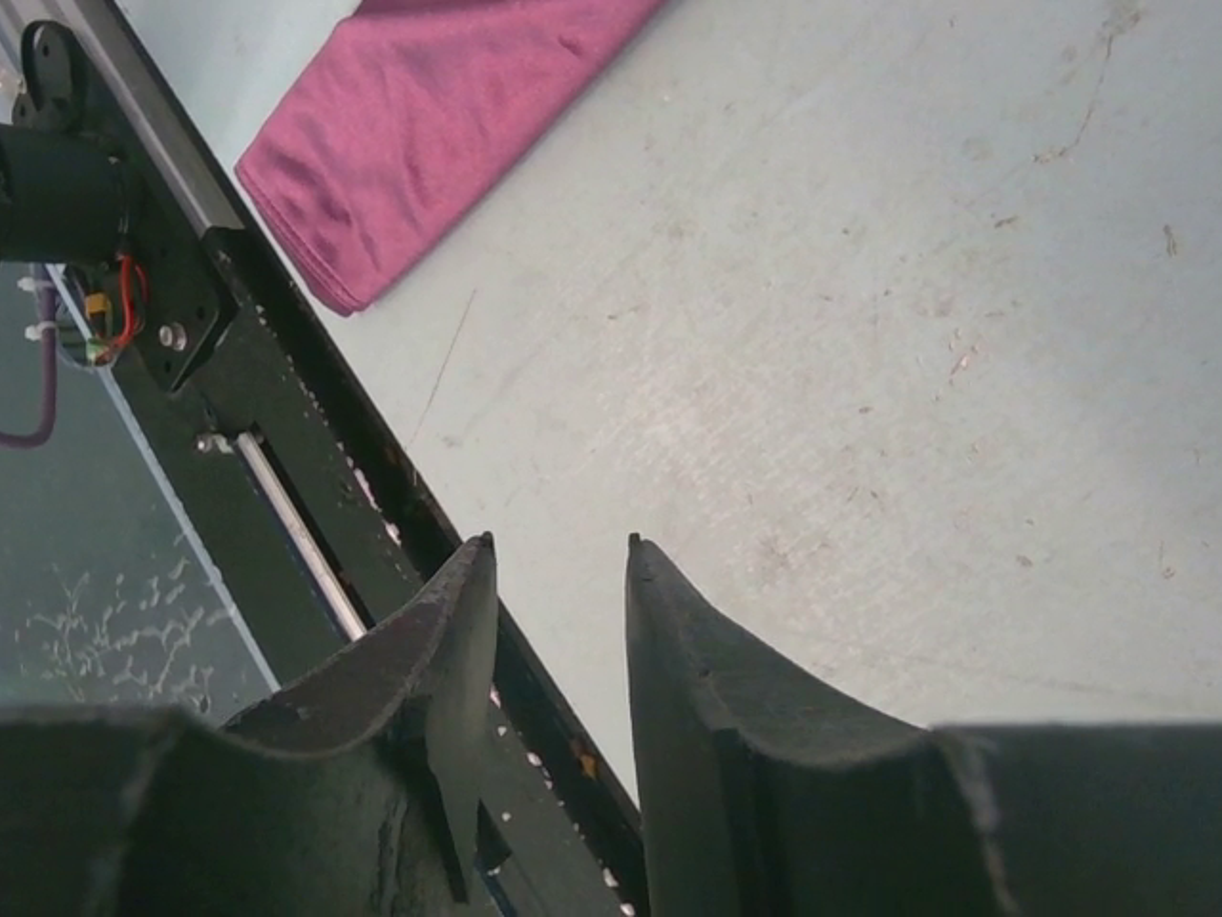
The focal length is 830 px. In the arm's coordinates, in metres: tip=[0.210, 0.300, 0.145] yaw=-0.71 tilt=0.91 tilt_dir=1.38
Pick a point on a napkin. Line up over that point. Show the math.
Napkin: at (421, 115)
Where the gripper would land: (791, 463)
Error right in the picture ≈ -0.130 m
Error up in the picture ≈ 0.119 m
Picture right, in the arm's axes = (cos(yaw), sin(yaw)) = (cos(-0.71), sin(-0.71)) = (0.758, -0.652)
Picture up, in the arm's axes = (-sin(yaw), cos(yaw)) = (0.652, 0.758)
Move = error right · picture right + error up · picture up = -0.130 · (0.758, -0.652) + 0.119 · (0.652, 0.758) = (-0.021, 0.175) m
New position = tip + move = (0.210, 0.300) + (-0.021, 0.175) = (0.189, 0.475) m
Length of the move = √((-0.021)² + 0.175²) = 0.176 m
Already lined up (within 0.02 m)? 0.176 ≥ 0.02, so no
